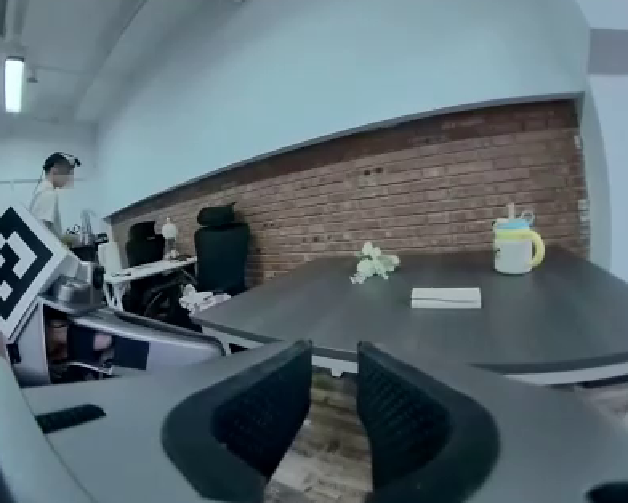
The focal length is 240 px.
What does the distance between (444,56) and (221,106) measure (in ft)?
4.798

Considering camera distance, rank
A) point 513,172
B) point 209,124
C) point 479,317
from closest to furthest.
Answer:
point 479,317
point 513,172
point 209,124

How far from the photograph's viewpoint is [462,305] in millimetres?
493

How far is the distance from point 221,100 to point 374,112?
1154mm

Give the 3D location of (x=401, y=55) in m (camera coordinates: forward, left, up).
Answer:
(0.899, -0.408, 0.936)

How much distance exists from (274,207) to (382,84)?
99.8cm

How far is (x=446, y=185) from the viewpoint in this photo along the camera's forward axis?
3.475 ft

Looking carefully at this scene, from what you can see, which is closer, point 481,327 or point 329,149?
point 481,327

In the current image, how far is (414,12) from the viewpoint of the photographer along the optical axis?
79.9 cm

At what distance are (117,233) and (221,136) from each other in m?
3.072

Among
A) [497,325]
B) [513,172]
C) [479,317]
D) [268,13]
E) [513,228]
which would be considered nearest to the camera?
[497,325]

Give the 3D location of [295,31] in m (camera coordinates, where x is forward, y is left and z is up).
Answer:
(1.122, 0.135, 1.314)

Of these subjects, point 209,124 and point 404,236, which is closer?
point 404,236

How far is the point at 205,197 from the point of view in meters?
1.959

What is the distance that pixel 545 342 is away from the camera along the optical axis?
11.76 inches

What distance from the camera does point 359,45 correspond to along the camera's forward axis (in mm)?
979

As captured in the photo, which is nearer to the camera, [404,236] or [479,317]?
[479,317]

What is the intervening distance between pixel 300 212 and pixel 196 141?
1.077 m

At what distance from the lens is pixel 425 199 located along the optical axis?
1.127m

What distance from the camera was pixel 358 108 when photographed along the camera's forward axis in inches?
42.17

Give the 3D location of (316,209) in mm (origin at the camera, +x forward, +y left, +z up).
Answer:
(1450, -13, 257)

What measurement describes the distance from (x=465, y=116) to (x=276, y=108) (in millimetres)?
1054

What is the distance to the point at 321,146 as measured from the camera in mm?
1346
